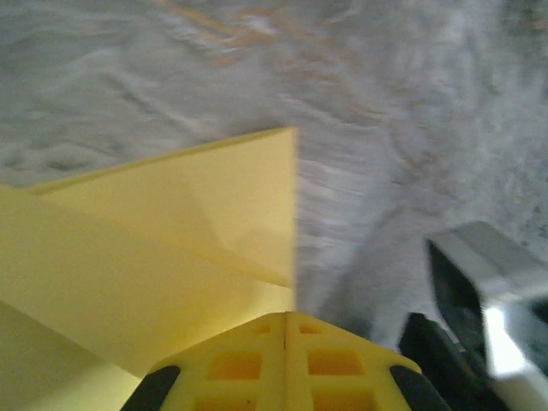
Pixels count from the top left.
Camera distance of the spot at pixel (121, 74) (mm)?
Close to 65 mm.
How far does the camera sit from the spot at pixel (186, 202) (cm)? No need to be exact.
It's 8 cm away.
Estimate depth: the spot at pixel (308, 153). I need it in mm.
It's 110 mm away.
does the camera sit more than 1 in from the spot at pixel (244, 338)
Yes.
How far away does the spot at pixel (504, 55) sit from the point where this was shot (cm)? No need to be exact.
The spot at pixel (504, 55) sits about 21 cm away.
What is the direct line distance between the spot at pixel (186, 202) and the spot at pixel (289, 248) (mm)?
approx 47 mm
